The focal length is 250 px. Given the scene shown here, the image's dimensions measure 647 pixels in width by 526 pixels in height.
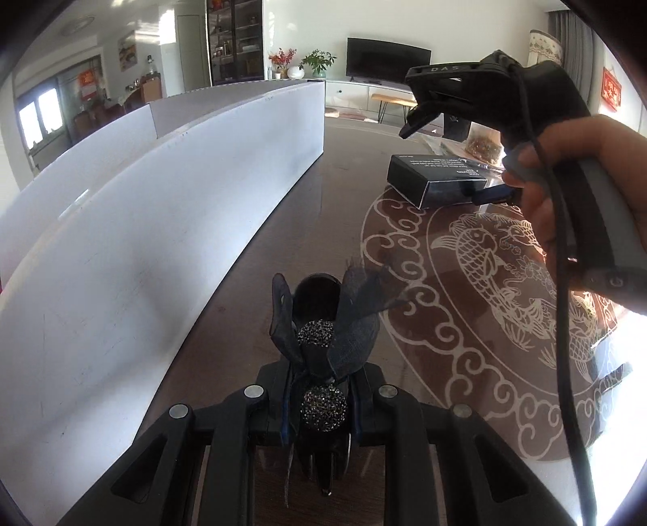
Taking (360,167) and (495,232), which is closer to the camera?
(495,232)

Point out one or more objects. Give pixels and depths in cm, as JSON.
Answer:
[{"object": "black hair bow", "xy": [323, 344], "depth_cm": 9.0}, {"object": "white bin", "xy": [162, 209], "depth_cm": 9.1}]

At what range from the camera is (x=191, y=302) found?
0.13 m

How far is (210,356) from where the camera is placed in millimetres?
127

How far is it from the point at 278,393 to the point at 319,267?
0.335 feet

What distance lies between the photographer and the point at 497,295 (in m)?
0.16

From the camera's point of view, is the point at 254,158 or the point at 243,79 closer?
the point at 254,158

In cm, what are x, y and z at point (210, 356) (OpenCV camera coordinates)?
(-6.0, 4.2, 12.7)

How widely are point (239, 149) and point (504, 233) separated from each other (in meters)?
0.26

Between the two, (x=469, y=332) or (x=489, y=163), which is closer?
(x=469, y=332)

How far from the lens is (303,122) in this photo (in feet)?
0.69

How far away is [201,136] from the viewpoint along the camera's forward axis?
3.81 inches

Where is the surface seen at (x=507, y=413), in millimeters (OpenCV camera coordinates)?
(113, 79, 100)

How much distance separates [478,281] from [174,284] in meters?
0.20

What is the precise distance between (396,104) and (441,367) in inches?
105.76

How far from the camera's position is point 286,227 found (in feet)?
0.64

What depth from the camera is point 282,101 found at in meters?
0.16

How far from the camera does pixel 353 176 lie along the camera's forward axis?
25.6 centimetres
